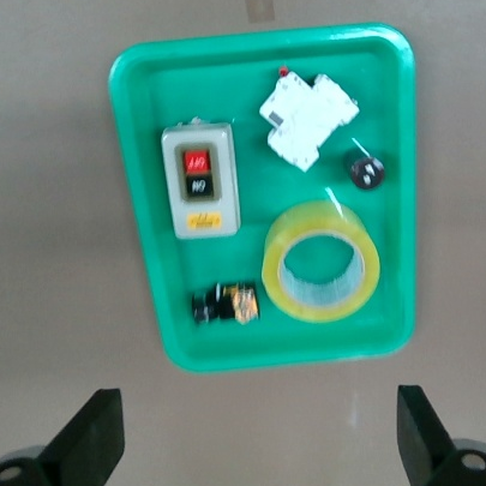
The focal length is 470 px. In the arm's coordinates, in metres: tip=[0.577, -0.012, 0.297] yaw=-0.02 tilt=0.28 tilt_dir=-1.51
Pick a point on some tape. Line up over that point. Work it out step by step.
Tape: pixel (334, 299)
Going straight down, the gripper lands at: (272, 171)
Error right in the picture ~ 0.058 m
Error up in the picture ~ -0.125 m
Picture right, in the arm's axes = (cos(yaw), sin(yaw)) = (cos(-0.02), sin(-0.02)) = (1.000, -0.020)
Picture up, in the arm's axes = (-sin(yaw), cos(yaw)) = (0.020, 1.000)
Move = error right * picture right + error up * picture up = 0.058 * (1.000, -0.020) + (-0.125) * (0.020, 1.000) = (0.056, -0.126) m
Goal = tip + move = (0.577, -0.012) + (0.056, -0.126) = (0.633, -0.138) m
Length of the move = sqrt(0.056**2 + (-0.126)**2) = 0.138 m
Lined up already (within 0.02 m)? 0.138 >= 0.02, so no
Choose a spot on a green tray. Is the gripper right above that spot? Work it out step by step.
Green tray: pixel (214, 79)
Going straight down, the gripper lands at: (272, 171)
Error right in the picture ~ -0.051 m
Error up in the picture ~ 0.087 m
Picture right, in the arm's axes = (cos(yaw), sin(yaw)) = (cos(-0.02), sin(-0.02)) = (1.000, -0.020)
Picture up, in the arm's axes = (-sin(yaw), cos(yaw)) = (0.020, 1.000)
Move = error right * picture right + error up * picture up = -0.051 * (1.000, -0.020) + 0.087 * (0.020, 1.000) = (-0.049, 0.088) m
Goal = tip + move = (0.577, -0.012) + (-0.049, 0.088) = (0.528, 0.076) m
Length of the move = sqrt((-0.049)**2 + 0.088**2) = 0.101 m
Lined up (within 0.02 m)? 0.101 >= 0.02, so no
